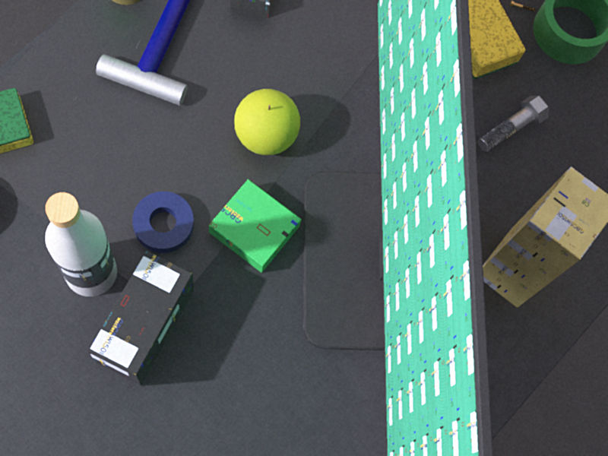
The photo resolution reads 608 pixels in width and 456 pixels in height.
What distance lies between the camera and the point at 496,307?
1.16 m

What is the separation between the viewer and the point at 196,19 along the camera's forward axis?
124.5cm

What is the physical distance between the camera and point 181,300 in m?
1.08

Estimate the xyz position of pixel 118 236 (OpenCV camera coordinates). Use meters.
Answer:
(-0.220, 0.010, 1.147)

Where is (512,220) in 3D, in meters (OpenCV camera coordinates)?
(0.259, -0.009, 1.199)

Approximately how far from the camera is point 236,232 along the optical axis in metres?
1.13

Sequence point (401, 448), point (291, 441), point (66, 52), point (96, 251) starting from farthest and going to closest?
point (66, 52) → point (291, 441) → point (96, 251) → point (401, 448)

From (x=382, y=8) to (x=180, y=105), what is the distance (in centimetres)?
27.8

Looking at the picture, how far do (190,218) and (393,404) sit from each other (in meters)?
0.34

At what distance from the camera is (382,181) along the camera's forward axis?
1.09 meters

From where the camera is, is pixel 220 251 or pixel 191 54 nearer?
pixel 220 251

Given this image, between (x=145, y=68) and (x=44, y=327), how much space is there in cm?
33.6

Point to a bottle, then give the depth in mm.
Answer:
[79,246], 971 mm

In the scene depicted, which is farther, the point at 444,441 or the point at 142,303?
the point at 142,303

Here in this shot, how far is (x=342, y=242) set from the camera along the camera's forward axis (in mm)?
1160

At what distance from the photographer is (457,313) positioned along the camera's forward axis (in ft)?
2.39

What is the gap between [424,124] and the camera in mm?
870

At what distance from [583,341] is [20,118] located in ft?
3.88
